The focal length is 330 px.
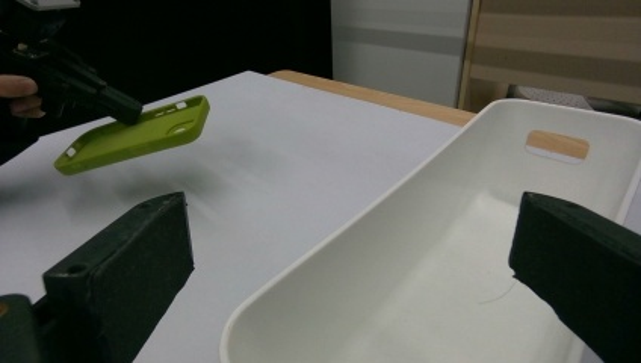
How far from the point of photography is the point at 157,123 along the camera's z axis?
34.2 centimetres

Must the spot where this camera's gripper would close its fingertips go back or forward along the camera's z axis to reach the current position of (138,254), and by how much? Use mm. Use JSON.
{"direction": "back", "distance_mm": 45}

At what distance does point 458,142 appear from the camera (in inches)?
8.97

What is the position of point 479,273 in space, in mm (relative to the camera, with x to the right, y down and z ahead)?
(117, 67, 239)

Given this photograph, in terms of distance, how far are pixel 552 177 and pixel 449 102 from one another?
1387 mm

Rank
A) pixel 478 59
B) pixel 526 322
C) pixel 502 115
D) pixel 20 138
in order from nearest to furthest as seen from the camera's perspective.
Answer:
pixel 526 322
pixel 502 115
pixel 20 138
pixel 478 59

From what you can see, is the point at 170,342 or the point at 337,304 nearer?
the point at 337,304

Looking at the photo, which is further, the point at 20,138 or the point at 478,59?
the point at 478,59

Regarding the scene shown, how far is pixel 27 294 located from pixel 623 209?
0.40 meters

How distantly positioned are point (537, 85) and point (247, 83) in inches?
46.77

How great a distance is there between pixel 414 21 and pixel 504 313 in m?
1.52

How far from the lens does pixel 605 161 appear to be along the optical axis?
233 millimetres

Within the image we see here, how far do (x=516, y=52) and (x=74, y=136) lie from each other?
1.45 m

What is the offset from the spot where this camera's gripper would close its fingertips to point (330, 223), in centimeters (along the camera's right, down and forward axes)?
(0.1, 3.2, 18.8)

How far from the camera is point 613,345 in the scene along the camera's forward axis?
6.6cm

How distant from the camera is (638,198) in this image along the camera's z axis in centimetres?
28.9

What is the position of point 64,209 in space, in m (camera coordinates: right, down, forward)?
(-0.278, 0.031, 0.355)

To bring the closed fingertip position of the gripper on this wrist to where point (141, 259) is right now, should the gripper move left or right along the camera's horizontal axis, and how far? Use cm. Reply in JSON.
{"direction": "left", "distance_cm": 4.6}

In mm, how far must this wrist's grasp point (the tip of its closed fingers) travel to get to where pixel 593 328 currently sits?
70

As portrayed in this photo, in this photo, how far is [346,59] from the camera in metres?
1.82

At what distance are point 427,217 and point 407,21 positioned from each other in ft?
4.93

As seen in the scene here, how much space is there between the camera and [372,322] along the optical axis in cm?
21.3

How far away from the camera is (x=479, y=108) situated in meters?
1.68

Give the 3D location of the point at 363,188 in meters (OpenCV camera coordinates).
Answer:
(0.045, 0.007, 0.340)

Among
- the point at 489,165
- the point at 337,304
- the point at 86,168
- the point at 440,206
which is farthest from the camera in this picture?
the point at 86,168

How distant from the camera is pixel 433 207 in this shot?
0.23m

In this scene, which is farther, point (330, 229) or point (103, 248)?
point (330, 229)
